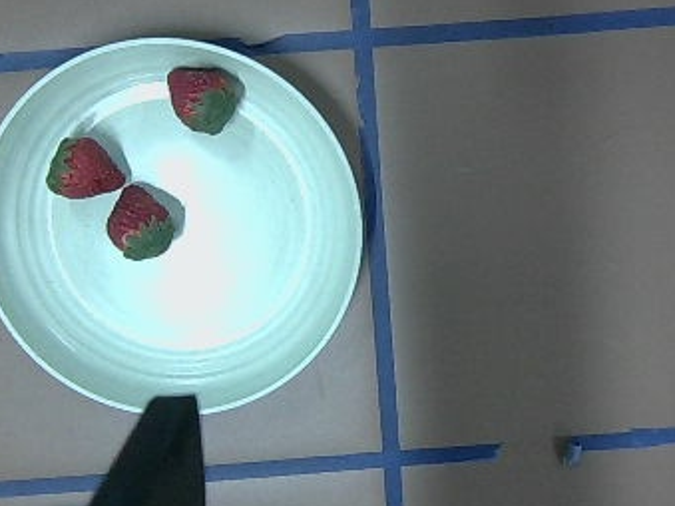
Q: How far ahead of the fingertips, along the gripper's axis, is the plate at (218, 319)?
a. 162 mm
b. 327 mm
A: b
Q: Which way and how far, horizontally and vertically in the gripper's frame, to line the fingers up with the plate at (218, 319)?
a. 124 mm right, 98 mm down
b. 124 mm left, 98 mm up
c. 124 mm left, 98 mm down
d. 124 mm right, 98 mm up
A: c
